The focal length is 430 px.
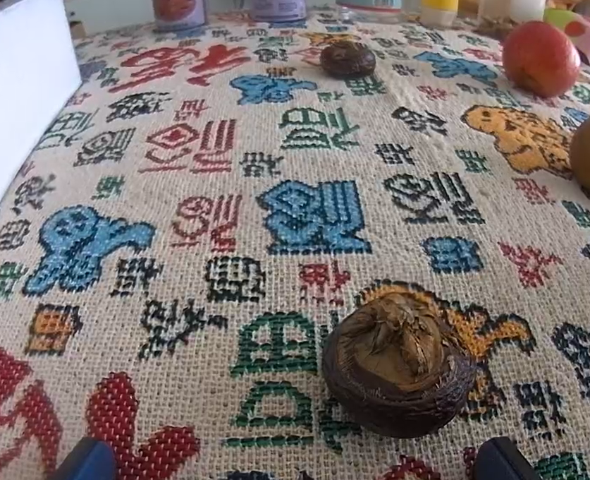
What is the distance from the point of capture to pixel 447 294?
0.487 feet

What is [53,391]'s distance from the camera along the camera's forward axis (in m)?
0.119

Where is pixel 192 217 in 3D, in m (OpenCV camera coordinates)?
(-0.044, -0.010, 0.183)

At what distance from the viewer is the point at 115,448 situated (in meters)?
0.106

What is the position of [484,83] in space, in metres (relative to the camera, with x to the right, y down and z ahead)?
(0.154, -0.135, 0.321)

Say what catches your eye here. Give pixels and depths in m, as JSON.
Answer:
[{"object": "dark brown wrinkled fruit", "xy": [399, 370], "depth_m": 0.098}, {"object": "red apple", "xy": [541, 58], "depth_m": 0.282}]

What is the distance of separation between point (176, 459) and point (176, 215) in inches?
4.25

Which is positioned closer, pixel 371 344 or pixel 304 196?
pixel 371 344

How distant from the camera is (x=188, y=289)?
151mm

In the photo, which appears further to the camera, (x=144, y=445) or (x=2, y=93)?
(x=2, y=93)

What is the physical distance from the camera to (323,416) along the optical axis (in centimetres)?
11.4

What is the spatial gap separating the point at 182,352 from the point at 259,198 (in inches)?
3.28

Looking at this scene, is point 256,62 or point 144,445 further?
point 256,62

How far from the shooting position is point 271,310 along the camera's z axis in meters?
0.144

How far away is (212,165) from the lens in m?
0.214

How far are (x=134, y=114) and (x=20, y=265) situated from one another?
5.68 inches

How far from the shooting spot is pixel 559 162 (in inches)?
8.99

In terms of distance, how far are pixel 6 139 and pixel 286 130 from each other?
0.167 metres
